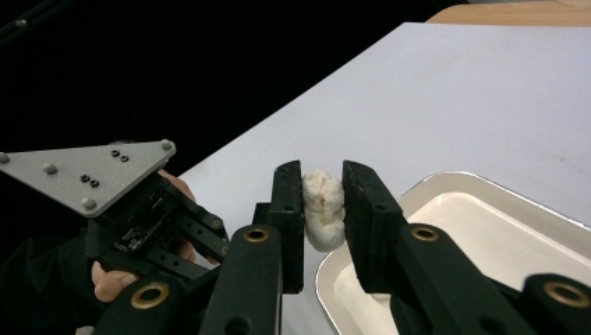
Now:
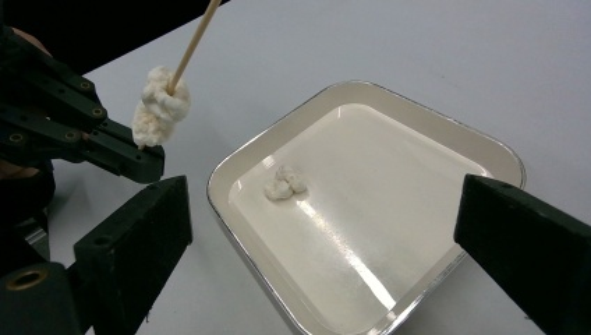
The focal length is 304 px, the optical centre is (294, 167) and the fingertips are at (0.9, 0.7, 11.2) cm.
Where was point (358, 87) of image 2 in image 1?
[460, 177]
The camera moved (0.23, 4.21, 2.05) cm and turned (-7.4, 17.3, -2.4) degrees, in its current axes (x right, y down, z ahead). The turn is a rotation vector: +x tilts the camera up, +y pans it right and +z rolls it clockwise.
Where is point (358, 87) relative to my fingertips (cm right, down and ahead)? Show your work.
Match in image 1: (460, 177)
Lens distortion: small
Without the rotation = (460, 177) rotated by (7.4, -17.3, 2.4) degrees = (355, 143)
Parallax in y = 143 − 87 = 56 px
Pixels from centre = 143 − 167 = -24 px
Depth = (focal length × move down − pixels from centre × move ahead) / parallax = (304 × 4.21 − (-24) × 2.05) / 56 = (1279.84 − (-49.2)) / 56 = 1329.04 / 56 = 23.7 cm
Right of the camera = (x − centre x) × depth / focal length = (358 − 294) × 23.7 / 304 = 5.0 cm
Down from the camera = (y − centre y) × depth / focal length = (87 − 167) × 23.7 / 304 = -6.2 cm
Offset = (right, down, depth) − fingertips = (5.0, -6.2, 23.7) − (0.9, 0.7, 11.2) = (4.1, -6.9, 12.5) cm
Between the fingers? no
